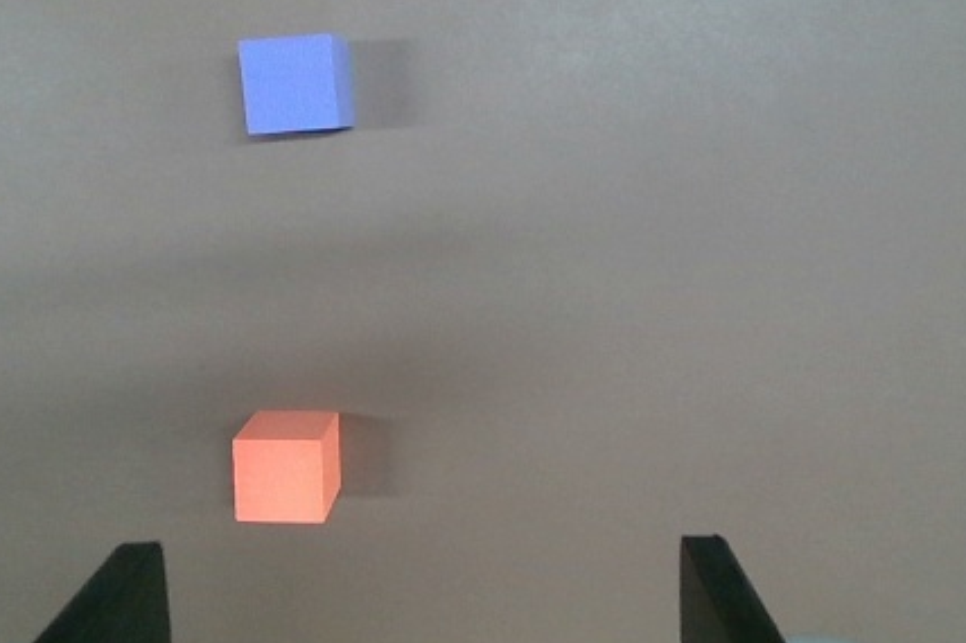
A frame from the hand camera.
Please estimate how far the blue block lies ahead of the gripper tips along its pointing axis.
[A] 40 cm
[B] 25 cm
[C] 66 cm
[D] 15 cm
A
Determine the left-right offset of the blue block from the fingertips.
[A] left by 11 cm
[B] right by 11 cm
A
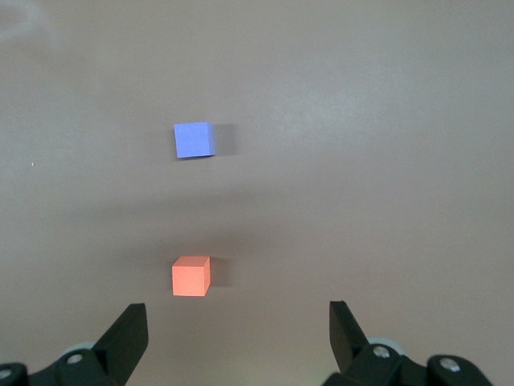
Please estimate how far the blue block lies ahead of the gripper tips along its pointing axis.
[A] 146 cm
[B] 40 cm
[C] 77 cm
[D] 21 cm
B
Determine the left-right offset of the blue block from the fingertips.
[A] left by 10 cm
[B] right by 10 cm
A
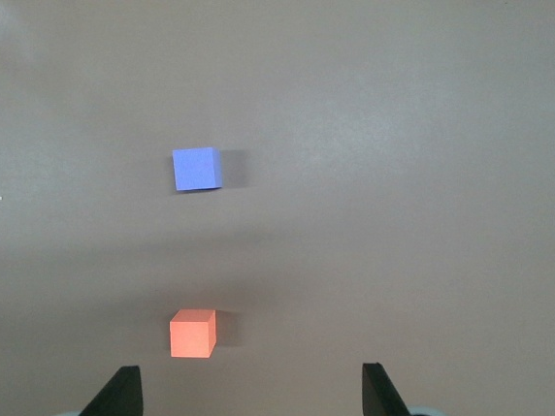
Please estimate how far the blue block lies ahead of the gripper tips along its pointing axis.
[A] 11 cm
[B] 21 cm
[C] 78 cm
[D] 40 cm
D
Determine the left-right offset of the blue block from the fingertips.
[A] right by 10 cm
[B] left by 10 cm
B
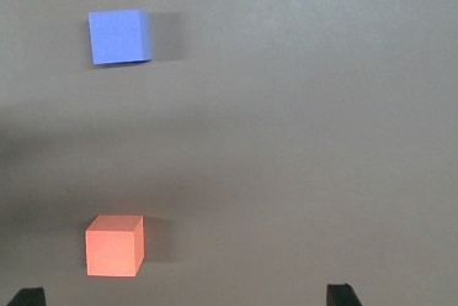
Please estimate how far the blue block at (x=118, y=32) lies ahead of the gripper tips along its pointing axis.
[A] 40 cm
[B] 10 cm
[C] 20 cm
A
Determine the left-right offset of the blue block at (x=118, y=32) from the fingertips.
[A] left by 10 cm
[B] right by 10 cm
A
